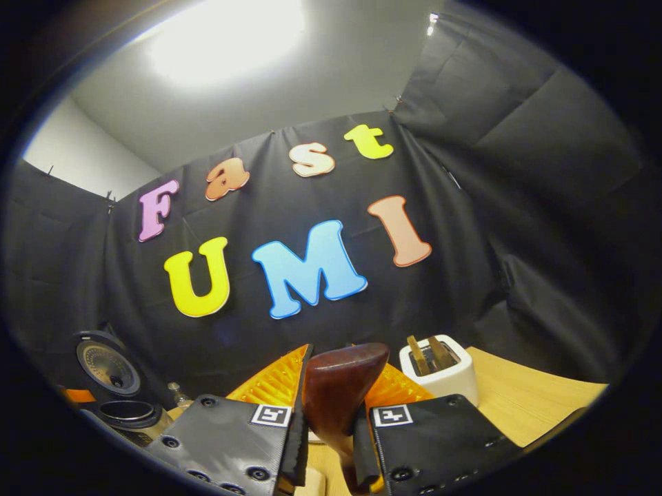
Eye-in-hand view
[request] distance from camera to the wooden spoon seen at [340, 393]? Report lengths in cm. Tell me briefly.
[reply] It's about 6.5 cm away.
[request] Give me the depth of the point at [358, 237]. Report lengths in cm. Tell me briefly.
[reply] About 77.3 cm.
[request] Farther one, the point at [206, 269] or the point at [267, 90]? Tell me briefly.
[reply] The point at [267, 90] is the farther one.
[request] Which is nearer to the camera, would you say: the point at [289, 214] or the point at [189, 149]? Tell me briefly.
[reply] The point at [289, 214] is closest.
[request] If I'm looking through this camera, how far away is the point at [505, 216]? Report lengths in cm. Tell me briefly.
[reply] It's roughly 59.9 cm from the lens.
